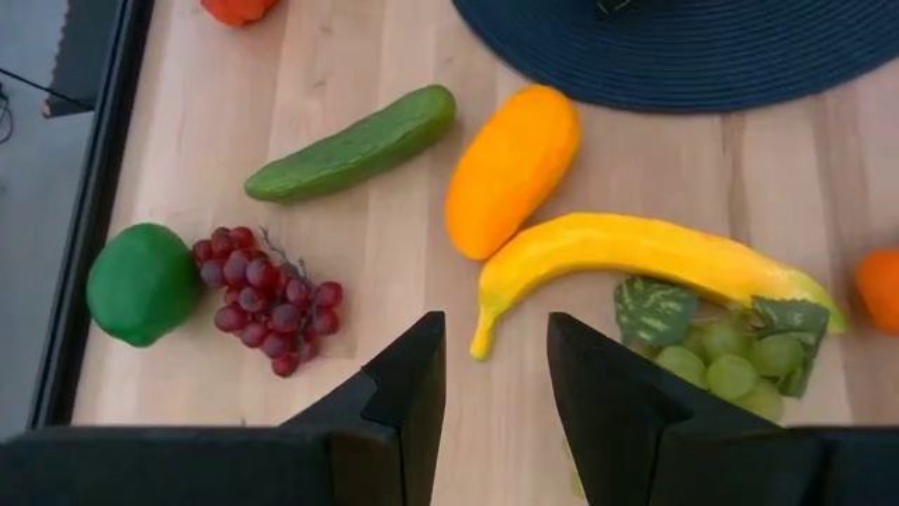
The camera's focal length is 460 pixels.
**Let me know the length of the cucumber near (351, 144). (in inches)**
about 6.0 inches

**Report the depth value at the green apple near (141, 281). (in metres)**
about 0.306 metres

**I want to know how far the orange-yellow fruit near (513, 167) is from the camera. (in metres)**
about 0.255 metres

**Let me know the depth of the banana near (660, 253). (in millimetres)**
about 241 millimetres

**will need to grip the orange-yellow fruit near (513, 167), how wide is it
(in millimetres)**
about 56 millimetres

